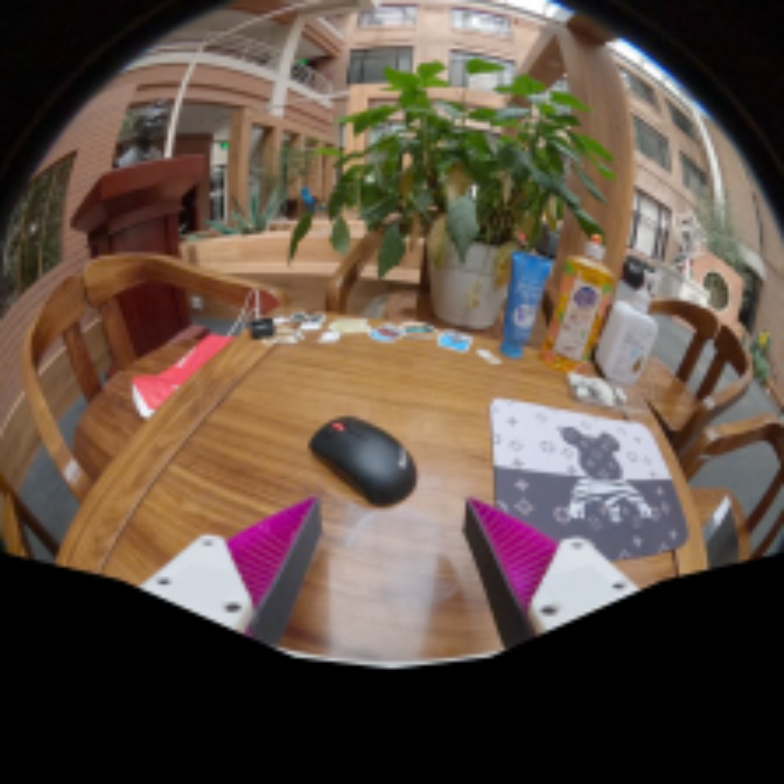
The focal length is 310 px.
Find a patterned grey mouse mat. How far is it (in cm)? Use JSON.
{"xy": [586, 474], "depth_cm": 26.1}
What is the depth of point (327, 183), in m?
5.08
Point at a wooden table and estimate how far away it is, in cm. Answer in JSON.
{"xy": [246, 439], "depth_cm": 27.4}
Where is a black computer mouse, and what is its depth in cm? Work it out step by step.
Pixel: (362, 456)
Edges: (346, 482), (387, 435)
Span in pixels = sqrt((387 - 346)**2 + (482 - 435)**2) = 62 px
Actual span ~ 5.2 cm
Depth = focal length * actual span / span in pixels = 310 * 5.2 / 62 = 26.0 cm
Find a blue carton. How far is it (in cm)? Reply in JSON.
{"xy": [530, 302], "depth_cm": 40.0}
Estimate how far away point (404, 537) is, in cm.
21.0
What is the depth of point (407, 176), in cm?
66.5
